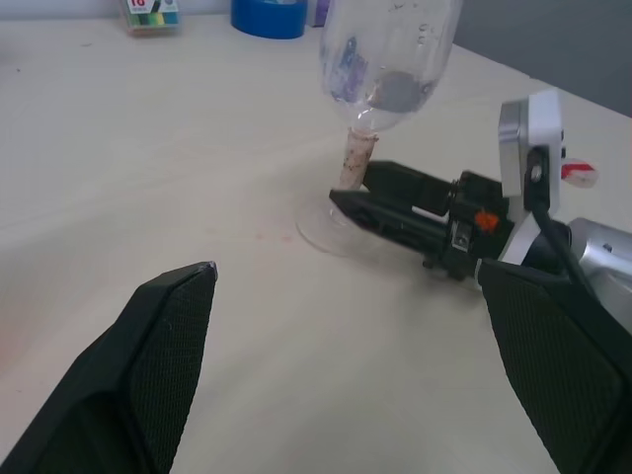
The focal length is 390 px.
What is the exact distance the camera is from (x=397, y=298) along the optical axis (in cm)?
24.5

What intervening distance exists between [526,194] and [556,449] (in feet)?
0.447

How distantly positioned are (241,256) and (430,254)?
11.9 centimetres

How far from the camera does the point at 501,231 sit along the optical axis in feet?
0.702

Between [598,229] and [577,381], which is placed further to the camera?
[598,229]

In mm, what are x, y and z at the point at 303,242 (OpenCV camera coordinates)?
(-9, 3, 273)

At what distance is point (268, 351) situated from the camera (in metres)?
0.206

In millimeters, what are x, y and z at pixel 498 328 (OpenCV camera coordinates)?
(44, 22, 94)

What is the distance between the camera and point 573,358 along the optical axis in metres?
0.067

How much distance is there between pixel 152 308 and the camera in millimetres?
71

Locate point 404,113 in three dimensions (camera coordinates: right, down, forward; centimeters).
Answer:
(4.5, -6.5, 20.2)

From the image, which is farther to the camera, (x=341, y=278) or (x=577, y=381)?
(x=341, y=278)

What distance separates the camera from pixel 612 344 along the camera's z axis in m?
0.062

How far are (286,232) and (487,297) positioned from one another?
19.0 centimetres

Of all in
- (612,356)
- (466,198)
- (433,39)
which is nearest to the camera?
(612,356)

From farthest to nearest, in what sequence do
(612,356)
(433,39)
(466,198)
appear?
1. (466,198)
2. (433,39)
3. (612,356)

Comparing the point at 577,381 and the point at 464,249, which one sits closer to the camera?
the point at 577,381

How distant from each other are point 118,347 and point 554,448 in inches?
3.13

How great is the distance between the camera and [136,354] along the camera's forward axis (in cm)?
6.2

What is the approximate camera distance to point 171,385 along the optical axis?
0.072 meters

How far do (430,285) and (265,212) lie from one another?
12.7 centimetres

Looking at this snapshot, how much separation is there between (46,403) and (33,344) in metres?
0.169

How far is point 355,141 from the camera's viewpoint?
235mm
